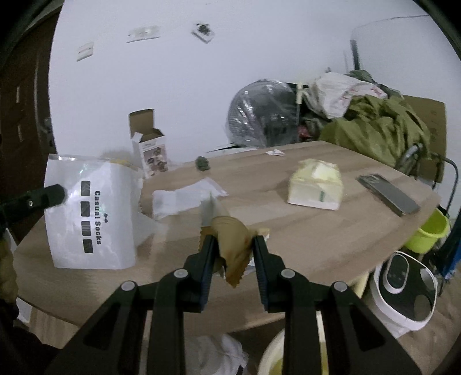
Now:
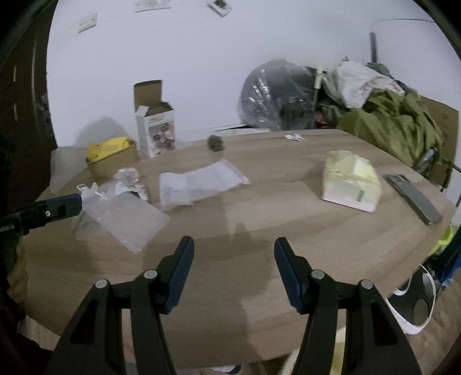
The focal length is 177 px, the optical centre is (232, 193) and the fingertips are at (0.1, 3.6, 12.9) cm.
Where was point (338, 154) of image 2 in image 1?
[305, 162]
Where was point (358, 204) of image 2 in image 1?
[321, 204]
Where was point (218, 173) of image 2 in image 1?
[202, 188]
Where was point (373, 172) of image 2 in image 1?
[335, 174]
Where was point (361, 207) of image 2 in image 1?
[324, 207]
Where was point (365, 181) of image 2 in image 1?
[326, 183]
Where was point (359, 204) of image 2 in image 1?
[322, 204]
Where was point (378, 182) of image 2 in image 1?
[340, 182]
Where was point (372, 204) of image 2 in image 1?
[335, 203]
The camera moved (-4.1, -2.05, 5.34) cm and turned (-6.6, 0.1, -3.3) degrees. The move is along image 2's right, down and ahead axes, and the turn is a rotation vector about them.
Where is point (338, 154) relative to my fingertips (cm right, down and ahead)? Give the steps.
Match in image 1: (305, 162)
Lens distortion: too large to triangulate
Depth by eye ≈ 27.5 cm
Right of the camera ≈ 19.3 cm
Down from the camera ≈ -7.1 cm
Offset = (right, down, depth) - fingertips = (19.3, -7.1, 27.5) - (0.1, 3.6, 12.9) = (19.2, -10.7, 14.6) cm
Between the fingers? no
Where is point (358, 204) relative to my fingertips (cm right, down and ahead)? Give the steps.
Match in image 1: (321, 204)
Lens distortion: too large to triangulate
Depth by eye ≈ 22.1 cm
Right of the camera ≈ 19.2 cm
Down from the camera ≈ 1.8 cm
Offset = (right, down, depth) - fingertips = (19.2, 1.8, 22.1) - (0.1, 3.6, 12.9) = (19.1, -1.8, 9.2) cm
Between the fingers? no
